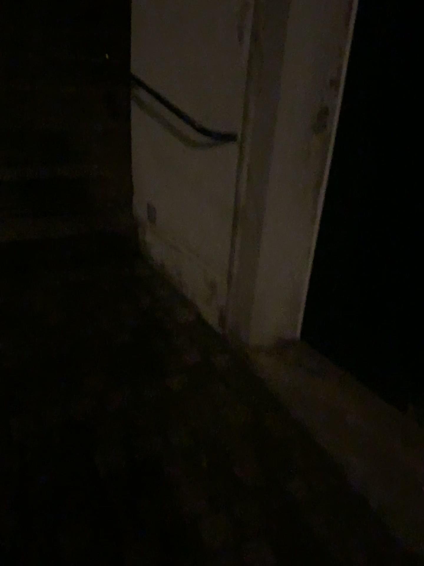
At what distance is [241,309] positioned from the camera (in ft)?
5.65

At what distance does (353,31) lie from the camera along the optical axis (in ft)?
4.48

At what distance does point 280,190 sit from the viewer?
148 cm

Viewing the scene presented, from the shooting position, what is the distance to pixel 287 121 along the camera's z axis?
4.57ft

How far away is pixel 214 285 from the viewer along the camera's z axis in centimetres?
187

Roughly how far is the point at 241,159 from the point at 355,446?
958 mm

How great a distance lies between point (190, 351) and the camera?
6.04 ft

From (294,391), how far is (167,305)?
737 mm

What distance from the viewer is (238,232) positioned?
1.67 metres

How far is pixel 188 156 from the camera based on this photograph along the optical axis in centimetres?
190

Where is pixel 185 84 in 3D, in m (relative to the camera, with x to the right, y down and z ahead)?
(-0.10, -0.74, 1.83)

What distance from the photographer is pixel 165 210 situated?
2.14m

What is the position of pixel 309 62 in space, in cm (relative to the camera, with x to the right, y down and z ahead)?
(28, -61, 135)

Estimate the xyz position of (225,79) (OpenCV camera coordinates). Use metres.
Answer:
(0.05, -0.66, 1.60)
